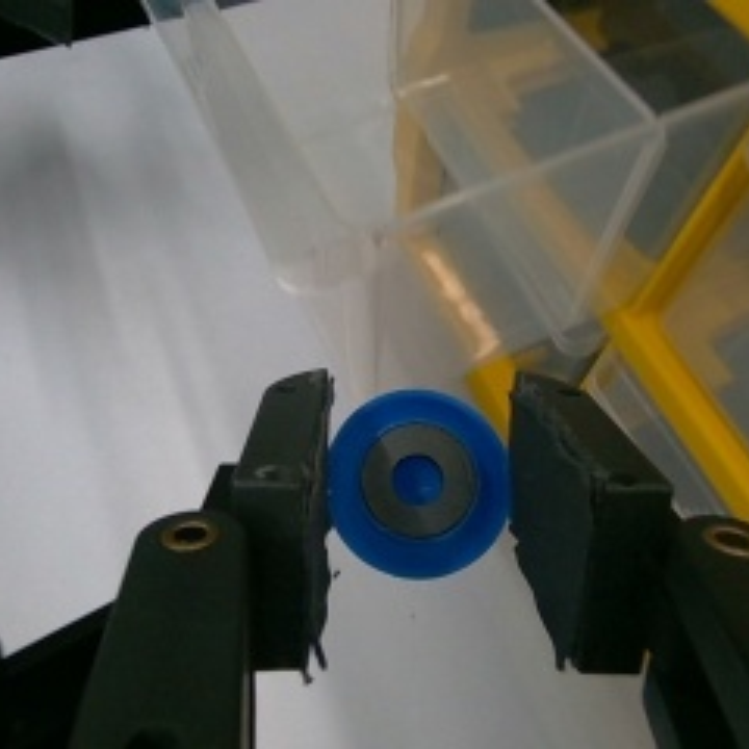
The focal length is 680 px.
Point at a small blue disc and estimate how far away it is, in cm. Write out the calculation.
Location: (419, 463)
Opposite edges: (418, 391), (418, 578)
Apparent size = 578 − 391 = 187 px
True size ≈ 2.4 cm
Distance = focal length × true size / apparent size = 680 × 2.4 / 187 = 8.7 cm
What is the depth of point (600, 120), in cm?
14.8
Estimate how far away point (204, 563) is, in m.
0.06
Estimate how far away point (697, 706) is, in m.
0.06
